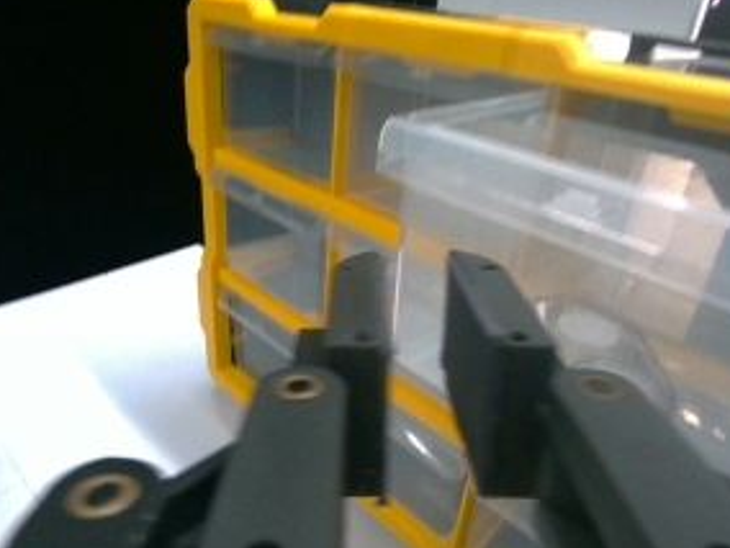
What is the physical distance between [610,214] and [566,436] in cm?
6.2

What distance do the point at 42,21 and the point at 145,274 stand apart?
0.737 metres

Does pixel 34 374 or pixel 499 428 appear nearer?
pixel 499 428

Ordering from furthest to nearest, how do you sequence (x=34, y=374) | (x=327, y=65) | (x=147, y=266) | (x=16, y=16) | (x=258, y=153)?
(x=16, y=16)
(x=147, y=266)
(x=34, y=374)
(x=258, y=153)
(x=327, y=65)

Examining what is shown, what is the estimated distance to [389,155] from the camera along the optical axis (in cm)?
14.5

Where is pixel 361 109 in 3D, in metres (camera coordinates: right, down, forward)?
(-0.002, -0.085, 0.289)

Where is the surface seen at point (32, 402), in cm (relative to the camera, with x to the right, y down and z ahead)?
(-27.3, 10.6, 45.6)

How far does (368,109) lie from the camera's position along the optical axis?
0.937 feet

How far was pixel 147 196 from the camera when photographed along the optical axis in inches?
54.19

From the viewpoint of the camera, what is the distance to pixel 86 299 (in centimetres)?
59.3

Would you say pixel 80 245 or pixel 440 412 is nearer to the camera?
pixel 440 412

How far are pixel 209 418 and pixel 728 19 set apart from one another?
5.021ft

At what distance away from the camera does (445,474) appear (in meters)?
0.311

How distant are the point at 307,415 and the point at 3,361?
538 millimetres

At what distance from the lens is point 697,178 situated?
0.579 feet

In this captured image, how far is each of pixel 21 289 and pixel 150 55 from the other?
59.7cm

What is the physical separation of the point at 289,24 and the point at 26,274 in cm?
117.9

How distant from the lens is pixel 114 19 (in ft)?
3.798

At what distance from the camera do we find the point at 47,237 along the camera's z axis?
1232mm

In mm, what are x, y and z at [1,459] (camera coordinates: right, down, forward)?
(-264, 135, 403)

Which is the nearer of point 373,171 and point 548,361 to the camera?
point 548,361

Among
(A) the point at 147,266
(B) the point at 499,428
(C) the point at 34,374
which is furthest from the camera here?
(A) the point at 147,266

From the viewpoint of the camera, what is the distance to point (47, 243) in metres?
1.235
